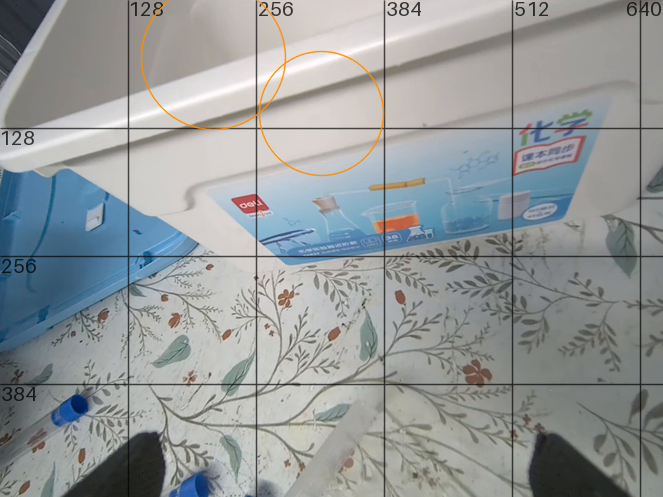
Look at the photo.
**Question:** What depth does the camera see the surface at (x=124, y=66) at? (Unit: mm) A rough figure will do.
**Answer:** 231 millimeters.

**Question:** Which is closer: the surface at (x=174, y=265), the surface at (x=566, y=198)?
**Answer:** It's the surface at (x=566, y=198).

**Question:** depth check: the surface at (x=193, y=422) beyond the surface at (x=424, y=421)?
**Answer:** yes

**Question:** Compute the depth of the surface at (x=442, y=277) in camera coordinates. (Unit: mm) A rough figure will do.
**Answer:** That's 250 millimeters.

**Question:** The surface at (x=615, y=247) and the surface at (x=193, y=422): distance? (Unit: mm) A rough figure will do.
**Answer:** ~290 millimeters

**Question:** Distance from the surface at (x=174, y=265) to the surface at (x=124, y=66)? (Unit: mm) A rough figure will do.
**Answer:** Just about 157 millimeters.

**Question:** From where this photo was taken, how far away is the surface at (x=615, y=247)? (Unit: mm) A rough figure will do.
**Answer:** That's 220 millimeters.

